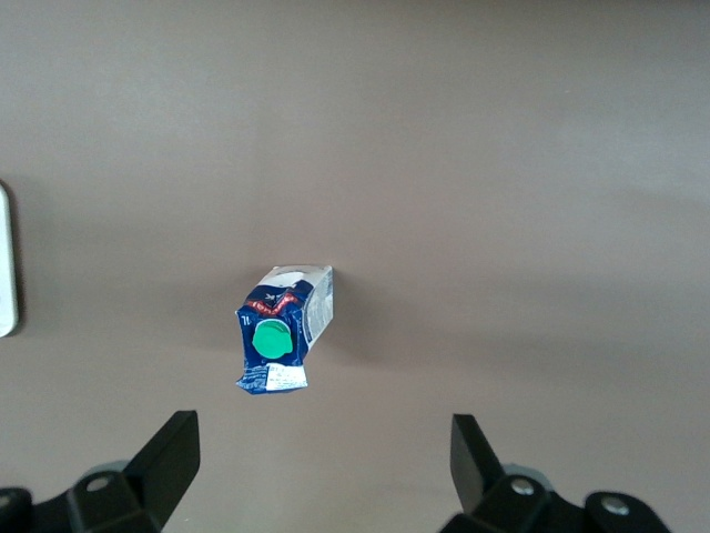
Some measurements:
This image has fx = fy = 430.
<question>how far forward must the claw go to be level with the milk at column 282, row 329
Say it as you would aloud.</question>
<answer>eight inches</answer>
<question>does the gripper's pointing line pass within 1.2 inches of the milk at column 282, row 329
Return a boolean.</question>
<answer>false</answer>
